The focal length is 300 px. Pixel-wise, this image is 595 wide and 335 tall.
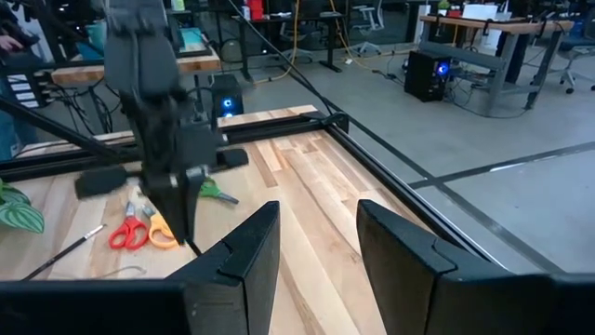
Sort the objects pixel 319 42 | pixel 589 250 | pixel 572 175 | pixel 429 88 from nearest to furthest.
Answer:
pixel 589 250 → pixel 572 175 → pixel 429 88 → pixel 319 42

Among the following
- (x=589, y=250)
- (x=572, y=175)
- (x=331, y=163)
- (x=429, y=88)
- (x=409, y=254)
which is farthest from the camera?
(x=429, y=88)

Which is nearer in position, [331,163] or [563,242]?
[331,163]

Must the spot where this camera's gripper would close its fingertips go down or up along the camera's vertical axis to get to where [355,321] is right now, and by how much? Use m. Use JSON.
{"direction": "down", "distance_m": 0.158}

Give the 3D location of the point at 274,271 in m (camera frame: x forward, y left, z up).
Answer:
(0.091, 0.006, -0.032)

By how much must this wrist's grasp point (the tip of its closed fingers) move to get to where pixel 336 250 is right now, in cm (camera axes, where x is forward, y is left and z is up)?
(32.6, -4.8, -10.4)

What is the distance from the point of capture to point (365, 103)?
3.495m

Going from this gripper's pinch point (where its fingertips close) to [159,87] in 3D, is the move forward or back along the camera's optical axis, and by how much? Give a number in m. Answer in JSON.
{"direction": "forward", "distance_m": 0.160}

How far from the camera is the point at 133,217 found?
0.497 m

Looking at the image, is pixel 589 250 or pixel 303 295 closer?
pixel 303 295

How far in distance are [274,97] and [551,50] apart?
3.017 m

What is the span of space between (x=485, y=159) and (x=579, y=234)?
32.77 inches

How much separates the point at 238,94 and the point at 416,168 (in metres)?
1.508

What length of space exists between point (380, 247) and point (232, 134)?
0.693 metres

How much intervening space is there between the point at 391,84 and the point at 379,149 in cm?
192.4

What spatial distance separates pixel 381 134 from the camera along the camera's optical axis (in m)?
2.779

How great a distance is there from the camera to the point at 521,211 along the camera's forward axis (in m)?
1.819

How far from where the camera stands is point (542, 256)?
4.994 feet

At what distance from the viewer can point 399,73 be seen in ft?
14.538

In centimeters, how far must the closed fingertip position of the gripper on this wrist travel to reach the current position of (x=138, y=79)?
23.3

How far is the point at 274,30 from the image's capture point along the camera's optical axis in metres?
4.853

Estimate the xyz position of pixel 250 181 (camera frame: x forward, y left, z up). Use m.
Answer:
(0.590, 0.087, -0.032)

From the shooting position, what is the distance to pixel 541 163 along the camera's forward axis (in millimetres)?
2297

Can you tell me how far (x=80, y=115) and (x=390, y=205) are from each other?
67.68 inches

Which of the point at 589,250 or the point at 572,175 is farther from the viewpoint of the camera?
the point at 572,175

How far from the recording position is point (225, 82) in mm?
2518

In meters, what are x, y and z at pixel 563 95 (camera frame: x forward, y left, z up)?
(3.555, -3.193, 0.833)
